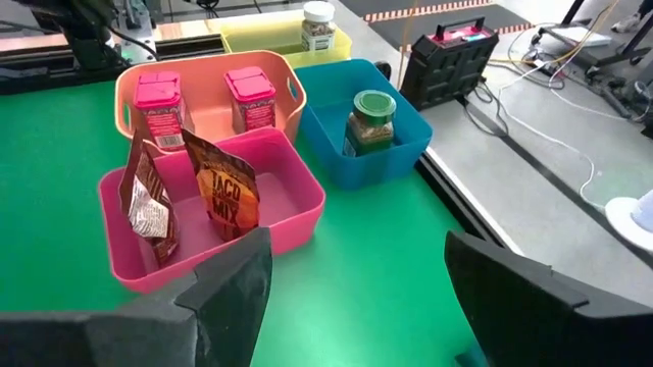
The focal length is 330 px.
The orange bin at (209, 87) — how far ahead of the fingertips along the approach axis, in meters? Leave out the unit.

0.384

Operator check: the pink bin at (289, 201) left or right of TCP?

left

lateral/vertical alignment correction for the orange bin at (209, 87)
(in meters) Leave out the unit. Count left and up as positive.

(0.180, 0.022)

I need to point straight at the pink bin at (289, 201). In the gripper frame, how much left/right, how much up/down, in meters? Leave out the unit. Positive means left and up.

(0.059, -0.098)

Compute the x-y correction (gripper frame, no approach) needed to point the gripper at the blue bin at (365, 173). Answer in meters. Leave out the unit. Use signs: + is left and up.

(-0.030, -0.069)

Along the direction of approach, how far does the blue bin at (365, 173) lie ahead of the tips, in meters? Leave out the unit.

0.275

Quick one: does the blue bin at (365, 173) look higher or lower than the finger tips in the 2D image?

higher

